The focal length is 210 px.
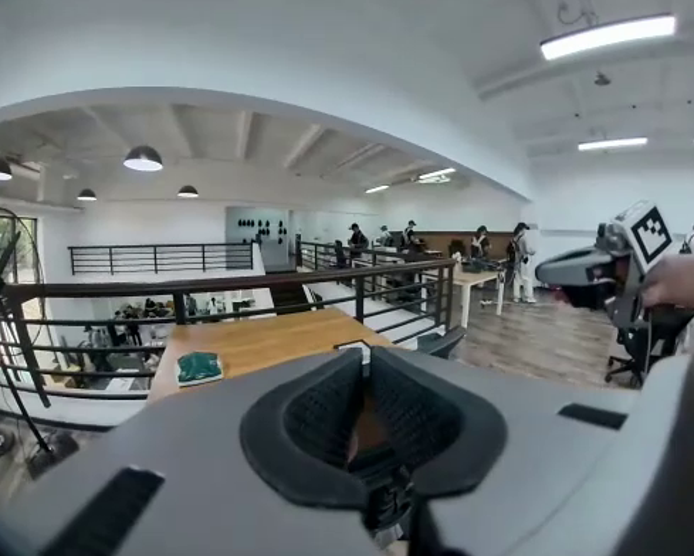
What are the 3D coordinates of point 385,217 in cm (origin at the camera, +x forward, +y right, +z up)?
(599.3, 111.3, 176.1)

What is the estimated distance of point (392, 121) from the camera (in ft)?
5.164

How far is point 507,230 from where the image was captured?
420.3cm

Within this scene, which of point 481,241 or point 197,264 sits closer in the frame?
point 481,241

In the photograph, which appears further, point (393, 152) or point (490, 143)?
point (393, 152)

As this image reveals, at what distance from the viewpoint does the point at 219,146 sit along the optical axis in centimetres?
427.7

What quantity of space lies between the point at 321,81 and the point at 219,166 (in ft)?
16.333

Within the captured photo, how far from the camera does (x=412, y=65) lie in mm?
1572

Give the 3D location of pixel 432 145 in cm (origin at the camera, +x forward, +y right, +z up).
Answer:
(185.0, 87.7, 137.2)

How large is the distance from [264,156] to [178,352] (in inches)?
229.86

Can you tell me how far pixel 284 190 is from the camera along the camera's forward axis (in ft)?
18.852

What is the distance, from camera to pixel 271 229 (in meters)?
6.109

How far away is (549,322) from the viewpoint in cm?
252.0

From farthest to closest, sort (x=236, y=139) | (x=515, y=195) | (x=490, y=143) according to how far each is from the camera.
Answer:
(x=236, y=139), (x=515, y=195), (x=490, y=143)

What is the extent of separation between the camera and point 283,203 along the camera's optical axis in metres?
5.821

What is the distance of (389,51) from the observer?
1411mm

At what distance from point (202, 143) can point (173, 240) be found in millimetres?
2540

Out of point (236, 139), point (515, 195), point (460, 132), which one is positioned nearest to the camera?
point (460, 132)

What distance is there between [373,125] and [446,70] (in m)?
1.774

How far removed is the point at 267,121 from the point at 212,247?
11.618 ft

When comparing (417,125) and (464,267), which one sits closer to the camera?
(417,125)

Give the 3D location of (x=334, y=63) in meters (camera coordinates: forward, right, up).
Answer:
(1.214, -0.144, 1.706)

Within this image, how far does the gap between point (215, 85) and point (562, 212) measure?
249.09 inches
